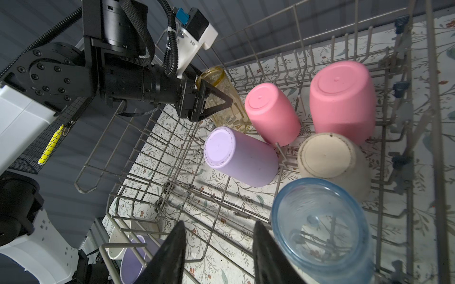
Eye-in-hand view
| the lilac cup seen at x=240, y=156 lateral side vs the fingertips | right |
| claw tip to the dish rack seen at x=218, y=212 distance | 28.1 centimeters |
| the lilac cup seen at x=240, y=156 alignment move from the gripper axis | right by 3.3 centimeters and down by 3.4 centimeters |
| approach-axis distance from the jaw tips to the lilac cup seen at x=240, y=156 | 12.7 centimeters |
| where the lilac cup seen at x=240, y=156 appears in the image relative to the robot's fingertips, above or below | above |
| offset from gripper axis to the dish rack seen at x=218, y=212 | right by 0.2 centimeters and down by 21.1 centimeters |
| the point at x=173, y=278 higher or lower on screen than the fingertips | lower |
